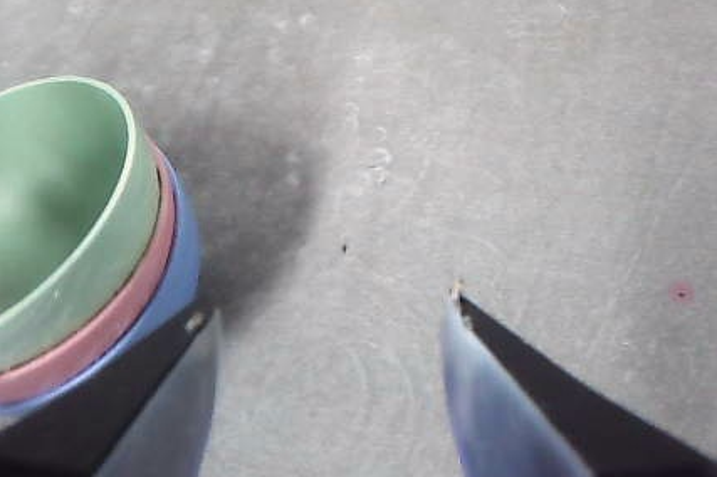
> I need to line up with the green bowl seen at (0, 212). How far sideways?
17.2 centimeters to the left.
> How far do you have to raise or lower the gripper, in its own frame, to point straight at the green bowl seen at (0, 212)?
9.3 centimeters down.
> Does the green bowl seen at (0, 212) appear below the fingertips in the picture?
No.
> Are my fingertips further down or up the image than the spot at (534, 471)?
Up.
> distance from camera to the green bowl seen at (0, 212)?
Approximately 39.6 centimeters.
